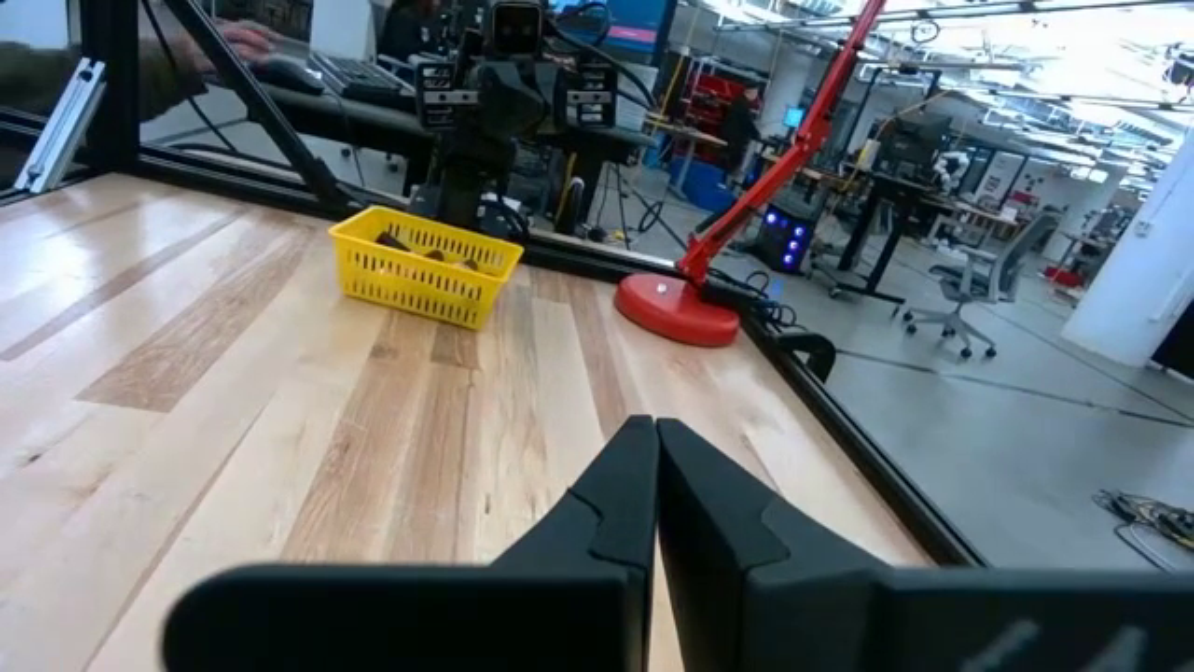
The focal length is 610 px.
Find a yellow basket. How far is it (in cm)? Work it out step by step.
Location: (396, 279)
Endpoints: (334, 242), (501, 287)
Span in the image = sqrt((501 - 334)^2 + (287 - 242)^2) = 173 px
Actual span ≈ 14.6 cm
Distance = focal length * actual span / span in the image = 610 * 14.6 / 173 = 51.5 cm
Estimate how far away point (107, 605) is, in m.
0.231
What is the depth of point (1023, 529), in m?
2.252
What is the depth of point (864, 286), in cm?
477.3
